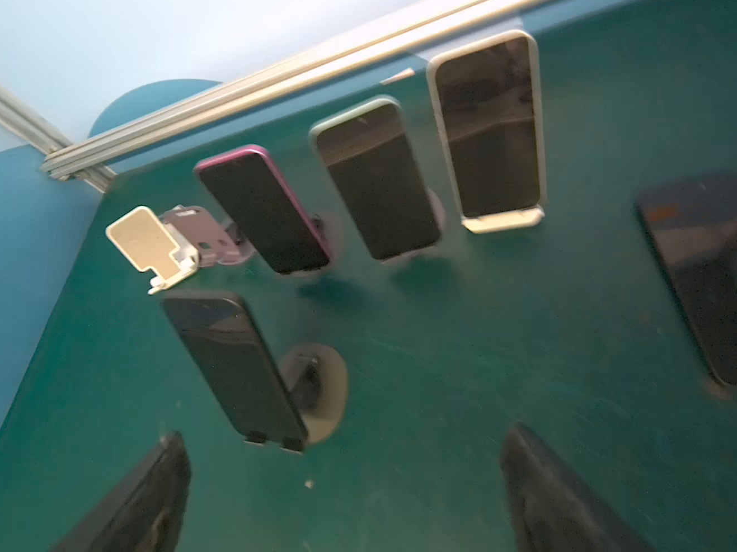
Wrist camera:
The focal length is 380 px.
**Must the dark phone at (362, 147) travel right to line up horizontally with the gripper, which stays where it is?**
No

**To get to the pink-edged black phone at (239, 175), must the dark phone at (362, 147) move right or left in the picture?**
Left

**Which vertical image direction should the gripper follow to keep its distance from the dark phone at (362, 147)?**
Down

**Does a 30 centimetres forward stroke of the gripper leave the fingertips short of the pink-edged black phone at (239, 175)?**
No

